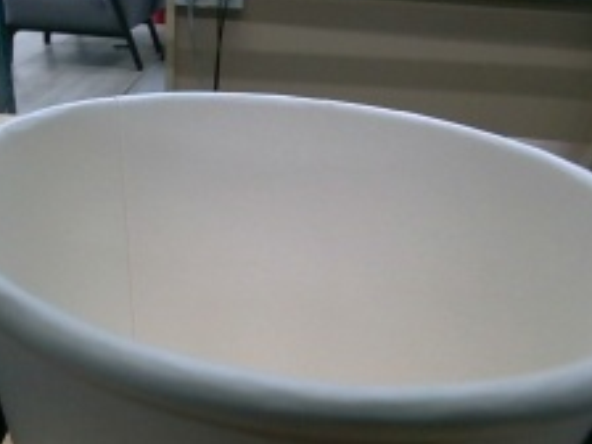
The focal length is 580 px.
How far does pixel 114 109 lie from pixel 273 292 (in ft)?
0.146

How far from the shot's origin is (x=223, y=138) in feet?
0.332

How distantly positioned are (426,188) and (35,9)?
3513 mm

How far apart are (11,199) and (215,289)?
0.043 meters

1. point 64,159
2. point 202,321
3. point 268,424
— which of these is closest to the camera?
point 268,424

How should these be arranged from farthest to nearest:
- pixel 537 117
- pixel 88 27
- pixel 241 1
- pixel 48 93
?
pixel 88 27 > pixel 48 93 > pixel 537 117 > pixel 241 1

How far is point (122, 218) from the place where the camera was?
94 millimetres

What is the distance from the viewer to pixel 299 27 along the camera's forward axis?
1499mm

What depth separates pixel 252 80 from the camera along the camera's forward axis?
5.098 ft

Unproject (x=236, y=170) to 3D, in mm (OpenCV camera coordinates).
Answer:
(-11, -9, 103)

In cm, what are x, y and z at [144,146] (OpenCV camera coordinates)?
(-2.6, -1.3, 9.4)

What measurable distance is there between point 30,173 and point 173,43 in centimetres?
151.8

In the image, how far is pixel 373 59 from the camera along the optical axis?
1.547m

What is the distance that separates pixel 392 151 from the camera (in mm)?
105

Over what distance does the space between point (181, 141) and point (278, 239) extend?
25mm

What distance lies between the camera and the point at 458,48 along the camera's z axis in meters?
1.546

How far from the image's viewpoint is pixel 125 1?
10.495ft

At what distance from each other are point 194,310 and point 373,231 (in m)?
0.036

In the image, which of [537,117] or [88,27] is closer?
[537,117]

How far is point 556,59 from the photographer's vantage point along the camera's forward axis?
1.566 m

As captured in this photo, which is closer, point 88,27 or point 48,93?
point 48,93

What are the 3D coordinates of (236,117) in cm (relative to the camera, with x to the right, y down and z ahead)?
(-1.1, -1.8, 10.1)

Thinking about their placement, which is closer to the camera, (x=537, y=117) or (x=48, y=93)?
(x=537, y=117)
